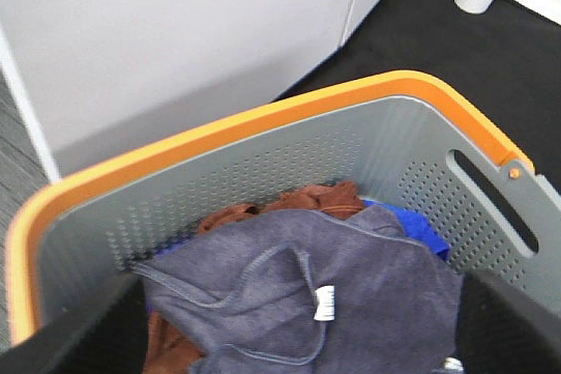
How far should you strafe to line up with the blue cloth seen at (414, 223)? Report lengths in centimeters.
Around 12.5 centimeters to the right.
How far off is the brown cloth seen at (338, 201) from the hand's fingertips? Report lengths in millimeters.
395 millimeters away.
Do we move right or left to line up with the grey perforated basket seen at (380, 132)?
I'm going with right.
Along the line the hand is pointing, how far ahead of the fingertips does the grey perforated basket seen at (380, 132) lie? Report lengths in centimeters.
The grey perforated basket seen at (380, 132) is 39.0 centimeters ahead.
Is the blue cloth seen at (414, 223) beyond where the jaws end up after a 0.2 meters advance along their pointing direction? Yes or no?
yes
